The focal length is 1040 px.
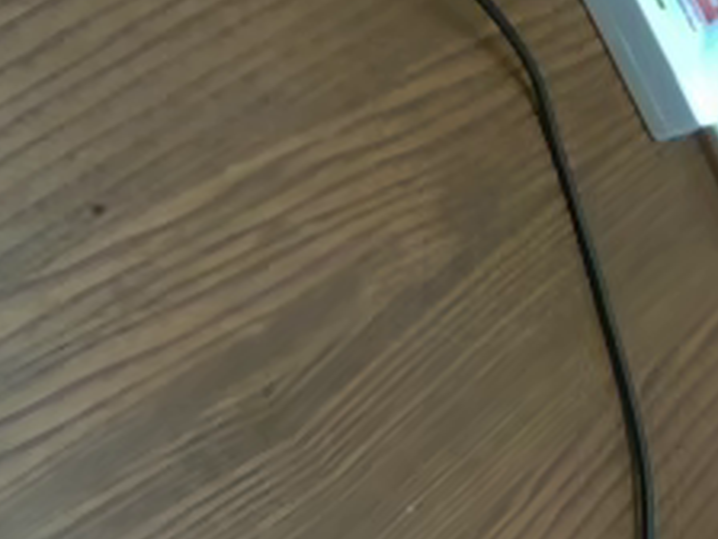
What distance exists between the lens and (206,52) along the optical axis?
1.220 feet

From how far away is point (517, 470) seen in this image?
42.5 centimetres

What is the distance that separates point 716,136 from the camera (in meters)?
0.532

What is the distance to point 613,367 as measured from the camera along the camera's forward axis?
46.8 centimetres

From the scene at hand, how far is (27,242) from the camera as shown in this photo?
317 mm

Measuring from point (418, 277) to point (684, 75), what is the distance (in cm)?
16.8

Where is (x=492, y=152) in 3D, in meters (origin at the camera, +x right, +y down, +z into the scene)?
(0.052, -0.048, 0.448)

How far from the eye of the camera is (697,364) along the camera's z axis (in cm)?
50.2

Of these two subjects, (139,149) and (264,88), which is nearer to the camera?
(139,149)

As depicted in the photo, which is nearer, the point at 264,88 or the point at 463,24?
the point at 264,88

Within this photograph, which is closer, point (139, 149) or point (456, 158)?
point (139, 149)

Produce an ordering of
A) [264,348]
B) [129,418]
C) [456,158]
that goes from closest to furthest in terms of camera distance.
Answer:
[129,418] < [264,348] < [456,158]

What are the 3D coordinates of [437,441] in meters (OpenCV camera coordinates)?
(0.028, 0.065, 0.404)

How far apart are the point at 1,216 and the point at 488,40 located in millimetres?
233

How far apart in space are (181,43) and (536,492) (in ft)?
0.731

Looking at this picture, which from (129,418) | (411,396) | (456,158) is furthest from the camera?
(456,158)

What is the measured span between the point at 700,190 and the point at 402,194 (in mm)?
180

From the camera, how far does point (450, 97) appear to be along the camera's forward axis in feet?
1.441

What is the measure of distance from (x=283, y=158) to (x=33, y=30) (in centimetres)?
10.1

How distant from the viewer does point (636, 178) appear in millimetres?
499

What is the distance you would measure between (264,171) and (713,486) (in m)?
0.259

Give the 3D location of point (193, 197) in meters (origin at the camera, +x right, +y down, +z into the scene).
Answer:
(-0.058, -0.025, 0.357)

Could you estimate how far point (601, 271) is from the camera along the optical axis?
0.473 m
